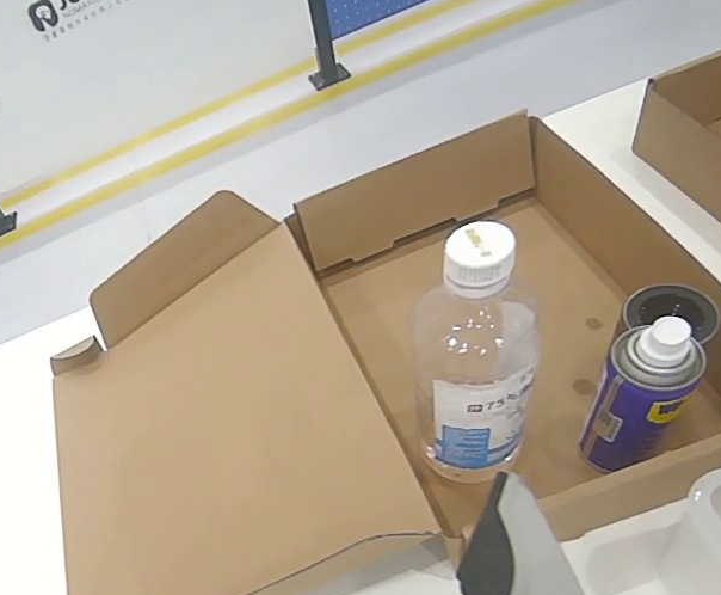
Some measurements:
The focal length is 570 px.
The distance from the camera to the bottle @ (475, 365) is 32 centimetres.
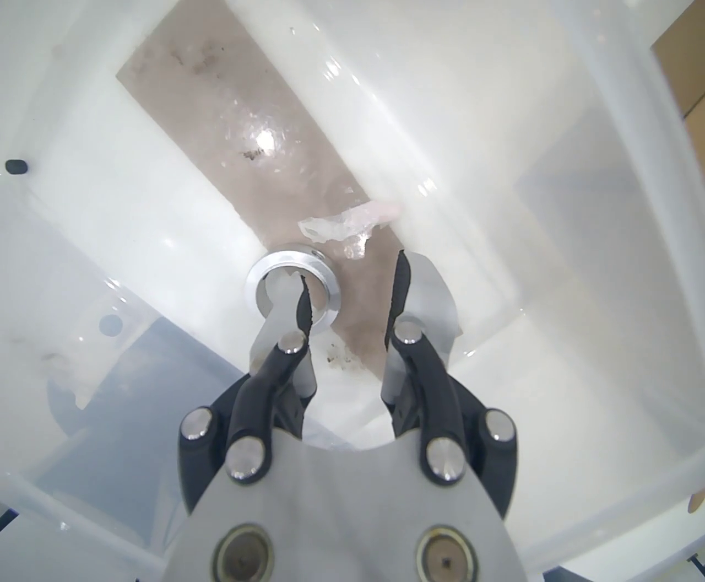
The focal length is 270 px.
The distance from the camera to point (477, 419) is 7 centimetres.
